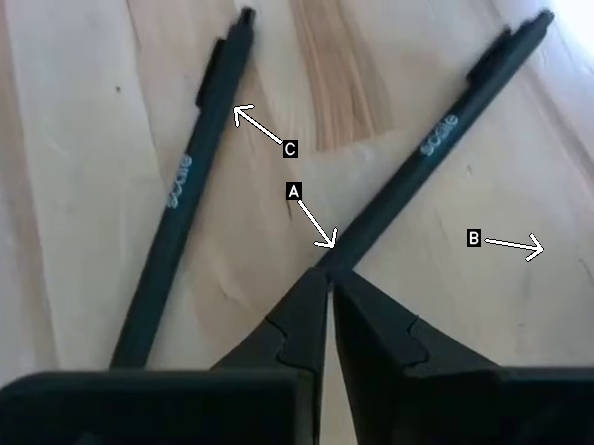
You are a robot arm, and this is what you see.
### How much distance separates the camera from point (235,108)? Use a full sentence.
From where the picture was taken, point (235,108) is about 14.7 cm away.

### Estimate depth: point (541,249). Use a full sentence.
The depth of point (541,249) is 13.2 cm.

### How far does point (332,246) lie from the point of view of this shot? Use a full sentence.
The estimated depth of point (332,246) from the camera is 13.1 cm.

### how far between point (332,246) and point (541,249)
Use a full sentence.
Between point (332,246) and point (541,249), the distance is 7.0 cm.

